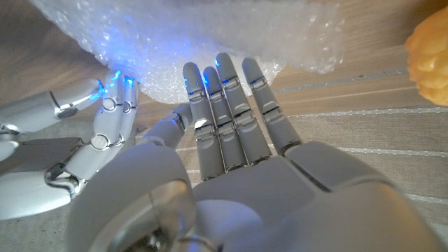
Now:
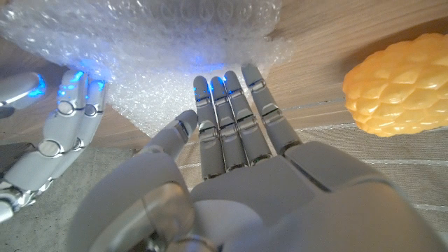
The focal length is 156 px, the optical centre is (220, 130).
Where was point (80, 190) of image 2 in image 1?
hidden
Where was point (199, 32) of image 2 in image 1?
out of view
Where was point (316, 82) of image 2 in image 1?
[364, 48]
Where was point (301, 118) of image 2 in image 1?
[323, 103]
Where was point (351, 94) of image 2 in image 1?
[429, 49]
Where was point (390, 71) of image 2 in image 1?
out of view
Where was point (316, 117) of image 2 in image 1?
[340, 104]
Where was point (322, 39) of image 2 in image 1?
out of view
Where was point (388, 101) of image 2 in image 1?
out of view
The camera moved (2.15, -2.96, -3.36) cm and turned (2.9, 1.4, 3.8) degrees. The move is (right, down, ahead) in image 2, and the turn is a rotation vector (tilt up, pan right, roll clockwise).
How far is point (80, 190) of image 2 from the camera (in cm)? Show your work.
Same point in image 1: hidden, so can't triangulate
Estimated depth ≈ 80.4 cm
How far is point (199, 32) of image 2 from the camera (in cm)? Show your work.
Same point in image 1: out of view, so can't triangulate
Estimated depth ≈ 13.3 cm
